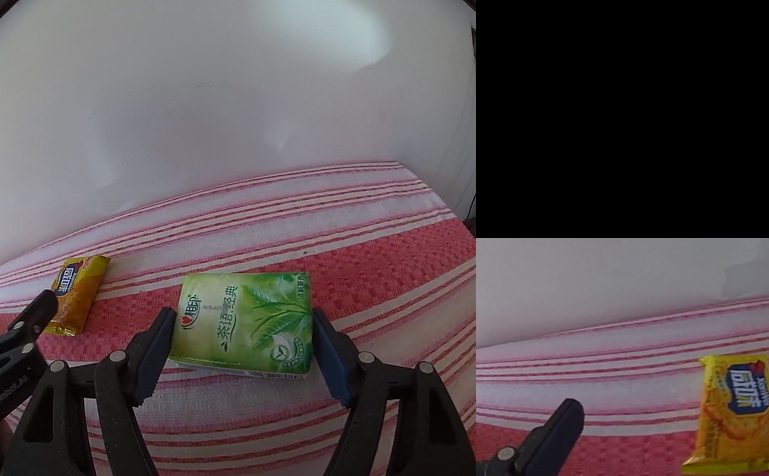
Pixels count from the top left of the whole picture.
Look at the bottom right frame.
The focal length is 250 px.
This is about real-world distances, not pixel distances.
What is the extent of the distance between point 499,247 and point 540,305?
70 millimetres

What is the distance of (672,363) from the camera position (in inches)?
6.82

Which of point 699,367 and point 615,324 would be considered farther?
point 615,324

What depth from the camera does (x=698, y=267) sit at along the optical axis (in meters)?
0.183

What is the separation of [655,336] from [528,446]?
13.9 centimetres

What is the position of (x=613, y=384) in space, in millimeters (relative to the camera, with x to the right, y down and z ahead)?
(-7, 20, 179)

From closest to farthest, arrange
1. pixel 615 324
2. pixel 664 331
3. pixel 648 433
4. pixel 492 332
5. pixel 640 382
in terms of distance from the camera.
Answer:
pixel 648 433 → pixel 640 382 → pixel 664 331 → pixel 615 324 → pixel 492 332

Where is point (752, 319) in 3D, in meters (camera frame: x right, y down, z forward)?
(0.103, -0.029, 0.175)

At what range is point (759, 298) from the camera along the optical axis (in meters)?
0.195

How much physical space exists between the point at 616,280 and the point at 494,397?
15.7 cm

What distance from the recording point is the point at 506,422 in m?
0.188

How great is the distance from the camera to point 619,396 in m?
0.170

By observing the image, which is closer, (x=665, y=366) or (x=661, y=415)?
(x=661, y=415)

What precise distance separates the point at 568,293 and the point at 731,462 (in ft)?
0.609

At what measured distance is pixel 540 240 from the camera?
0.179 m

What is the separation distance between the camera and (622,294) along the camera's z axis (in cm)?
21.1

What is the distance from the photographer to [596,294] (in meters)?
0.214
